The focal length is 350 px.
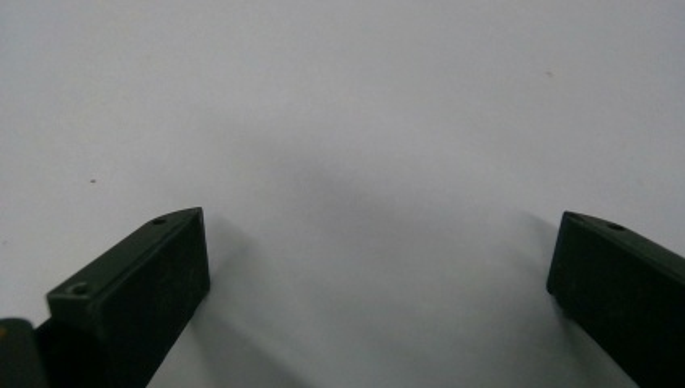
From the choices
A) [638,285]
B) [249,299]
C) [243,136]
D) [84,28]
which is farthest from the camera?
[84,28]

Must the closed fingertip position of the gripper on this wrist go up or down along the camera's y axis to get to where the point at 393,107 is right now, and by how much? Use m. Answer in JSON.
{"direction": "up", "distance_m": 0.037}

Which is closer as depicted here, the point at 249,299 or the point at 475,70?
the point at 249,299

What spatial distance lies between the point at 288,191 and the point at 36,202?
0.254ft

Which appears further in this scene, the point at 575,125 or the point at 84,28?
the point at 84,28

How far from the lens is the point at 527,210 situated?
0.348 feet

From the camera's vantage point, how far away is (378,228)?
0.104 m

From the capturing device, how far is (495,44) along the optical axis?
0.455ft

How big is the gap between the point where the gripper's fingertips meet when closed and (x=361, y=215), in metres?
0.008

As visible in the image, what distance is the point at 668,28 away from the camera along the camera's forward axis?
0.468 ft

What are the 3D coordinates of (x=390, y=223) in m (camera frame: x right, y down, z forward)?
(0.014, 0.009, 0.104)

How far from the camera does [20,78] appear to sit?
0.427ft

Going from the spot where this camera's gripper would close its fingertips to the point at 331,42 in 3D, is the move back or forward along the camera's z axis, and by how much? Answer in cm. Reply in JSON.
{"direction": "forward", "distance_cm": 2.6}

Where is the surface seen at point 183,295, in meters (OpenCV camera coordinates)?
(-0.032, 0.021, 0.071)

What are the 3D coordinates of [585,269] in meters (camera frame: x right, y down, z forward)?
(0.052, 0.016, 0.074)

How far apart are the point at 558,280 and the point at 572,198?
0.115 ft

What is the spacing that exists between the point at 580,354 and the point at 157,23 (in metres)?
0.185

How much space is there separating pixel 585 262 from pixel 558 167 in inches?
1.94

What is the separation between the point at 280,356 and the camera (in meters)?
0.089

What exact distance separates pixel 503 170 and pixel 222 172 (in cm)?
9.0

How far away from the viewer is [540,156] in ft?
0.377

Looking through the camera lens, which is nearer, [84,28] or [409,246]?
[409,246]

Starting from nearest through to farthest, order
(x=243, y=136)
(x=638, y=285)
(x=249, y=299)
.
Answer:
(x=638, y=285) < (x=249, y=299) < (x=243, y=136)

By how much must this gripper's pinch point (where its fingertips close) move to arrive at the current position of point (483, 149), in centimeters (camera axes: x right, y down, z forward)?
(3.8, -2.1, 0.4)

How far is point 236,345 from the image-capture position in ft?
0.294

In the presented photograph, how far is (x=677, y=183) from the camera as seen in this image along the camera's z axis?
11.0cm
